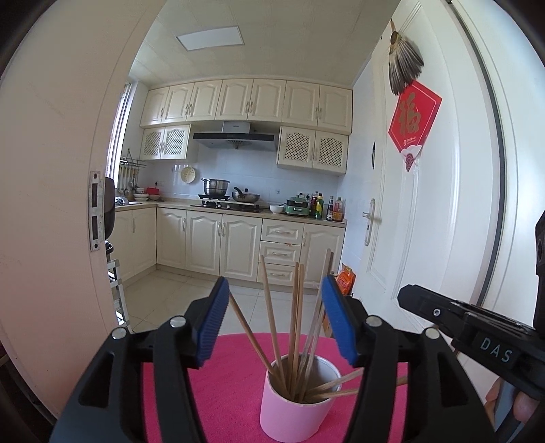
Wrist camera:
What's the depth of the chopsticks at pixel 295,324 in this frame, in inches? approx. 9 in
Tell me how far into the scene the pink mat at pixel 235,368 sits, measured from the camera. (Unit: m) approx. 0.29 m
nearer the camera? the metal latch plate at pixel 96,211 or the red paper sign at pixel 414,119 the metal latch plate
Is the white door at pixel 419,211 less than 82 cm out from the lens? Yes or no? yes
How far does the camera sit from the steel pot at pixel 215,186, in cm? approx. 224 cm
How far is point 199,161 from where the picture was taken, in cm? approx. 245 cm
